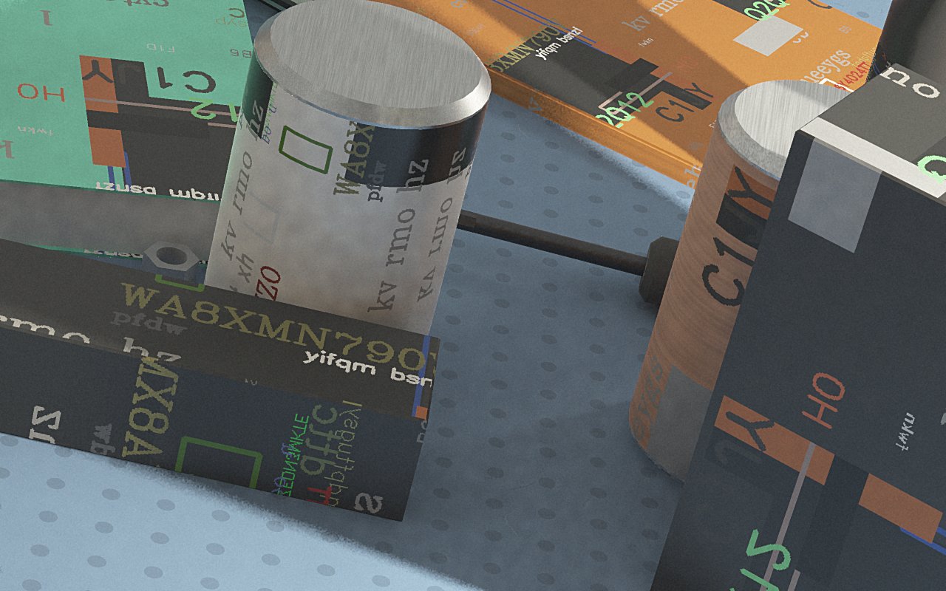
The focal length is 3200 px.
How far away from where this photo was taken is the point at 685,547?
0.948 metres

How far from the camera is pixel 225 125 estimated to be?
1089 mm

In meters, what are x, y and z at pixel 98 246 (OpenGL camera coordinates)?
(-0.123, 0.016, -1.052)

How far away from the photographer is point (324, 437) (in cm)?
95.1

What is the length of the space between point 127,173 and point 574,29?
0.256m

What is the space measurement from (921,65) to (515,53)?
0.185 metres

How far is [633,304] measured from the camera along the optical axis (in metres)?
1.101

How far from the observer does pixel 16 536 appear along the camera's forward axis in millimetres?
920

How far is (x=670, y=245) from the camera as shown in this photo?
3.580ft

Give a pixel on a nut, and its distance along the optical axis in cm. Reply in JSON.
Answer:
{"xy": [171, 261], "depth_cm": 105.3}

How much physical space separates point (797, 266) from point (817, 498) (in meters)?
0.071

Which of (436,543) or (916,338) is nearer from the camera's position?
(916,338)

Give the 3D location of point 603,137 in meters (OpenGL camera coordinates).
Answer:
(0.049, 0.059, -1.189)

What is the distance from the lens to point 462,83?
97.3 cm

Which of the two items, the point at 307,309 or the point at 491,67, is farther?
the point at 491,67

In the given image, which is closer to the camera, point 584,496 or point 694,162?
point 584,496

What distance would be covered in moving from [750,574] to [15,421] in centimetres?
22.4

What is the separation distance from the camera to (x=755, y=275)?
90.0 centimetres
